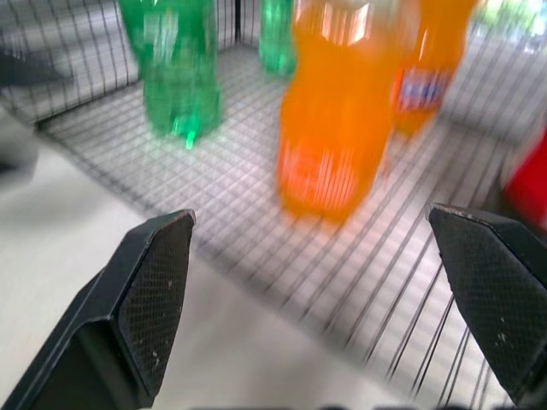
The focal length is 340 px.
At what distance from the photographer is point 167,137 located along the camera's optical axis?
27.1 cm

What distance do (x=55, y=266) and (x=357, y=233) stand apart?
0.594 feet

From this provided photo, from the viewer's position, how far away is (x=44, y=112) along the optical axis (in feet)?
0.932

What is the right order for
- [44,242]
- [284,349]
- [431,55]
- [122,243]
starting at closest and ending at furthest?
1. [122,243]
2. [284,349]
3. [44,242]
4. [431,55]

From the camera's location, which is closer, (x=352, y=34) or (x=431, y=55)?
(x=352, y=34)

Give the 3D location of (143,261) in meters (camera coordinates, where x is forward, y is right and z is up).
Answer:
(0.066, -0.025, -0.011)

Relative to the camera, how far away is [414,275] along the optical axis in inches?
7.80

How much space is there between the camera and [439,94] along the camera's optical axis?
0.270 meters

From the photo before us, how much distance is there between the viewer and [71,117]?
28.9 cm

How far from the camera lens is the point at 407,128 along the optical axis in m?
0.292

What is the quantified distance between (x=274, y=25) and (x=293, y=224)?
0.682ft

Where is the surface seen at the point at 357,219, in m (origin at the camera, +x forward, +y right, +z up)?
(0.228, 0.060, -0.010)

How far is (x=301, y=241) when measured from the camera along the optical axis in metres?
0.211

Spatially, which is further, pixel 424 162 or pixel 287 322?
pixel 424 162

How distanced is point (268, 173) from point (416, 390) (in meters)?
0.165

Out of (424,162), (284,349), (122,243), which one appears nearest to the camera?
(122,243)

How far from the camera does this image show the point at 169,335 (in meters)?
0.077

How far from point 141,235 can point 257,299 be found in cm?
11.9

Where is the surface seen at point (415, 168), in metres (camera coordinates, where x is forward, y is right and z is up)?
(0.271, 0.119, 0.029)

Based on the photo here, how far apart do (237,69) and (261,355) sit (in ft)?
1.026

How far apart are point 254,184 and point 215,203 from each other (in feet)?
0.109

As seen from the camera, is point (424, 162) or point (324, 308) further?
point (424, 162)

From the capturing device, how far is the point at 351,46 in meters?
0.141
